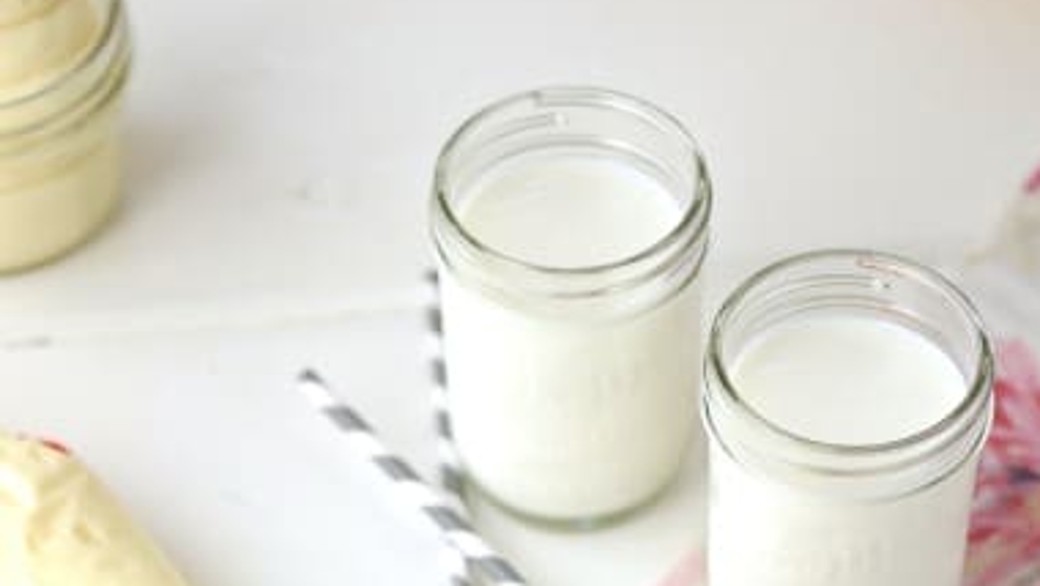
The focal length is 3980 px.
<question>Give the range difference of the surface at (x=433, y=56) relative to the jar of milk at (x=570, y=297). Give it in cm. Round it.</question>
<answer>17</answer>
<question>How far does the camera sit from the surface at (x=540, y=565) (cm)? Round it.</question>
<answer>107</answer>
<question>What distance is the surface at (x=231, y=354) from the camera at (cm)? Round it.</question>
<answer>111</answer>
